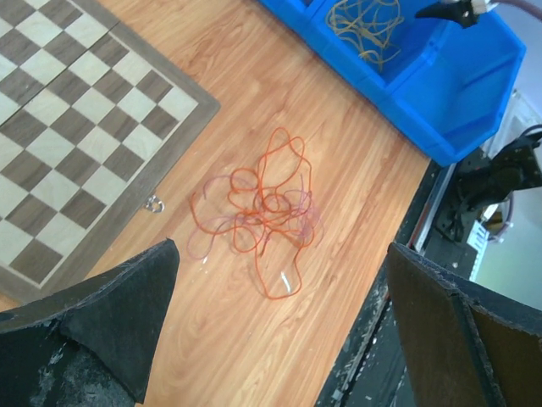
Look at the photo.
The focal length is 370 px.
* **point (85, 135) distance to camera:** 37.8 cm
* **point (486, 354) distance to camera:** 7.5 cm
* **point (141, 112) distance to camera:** 40.6 cm
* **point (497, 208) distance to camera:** 64.3 cm
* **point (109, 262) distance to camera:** 38.6 cm
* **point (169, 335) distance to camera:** 39.3 cm
